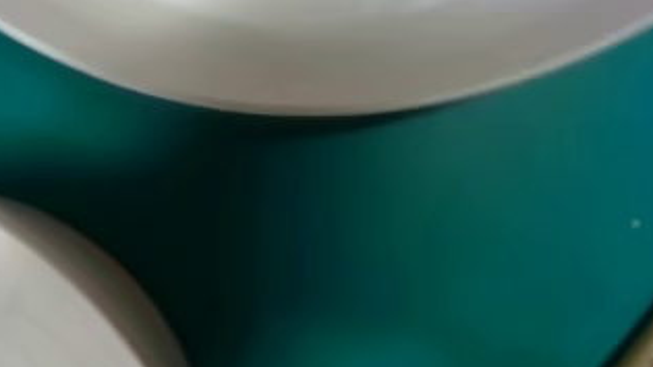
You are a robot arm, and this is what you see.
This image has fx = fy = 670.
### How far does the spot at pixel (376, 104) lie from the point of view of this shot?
About 105 mm.

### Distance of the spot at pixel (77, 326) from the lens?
Its depth is about 118 mm.

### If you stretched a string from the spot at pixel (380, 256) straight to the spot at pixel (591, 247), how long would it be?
Approximately 37 mm.

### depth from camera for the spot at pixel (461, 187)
Looks like 128 mm.

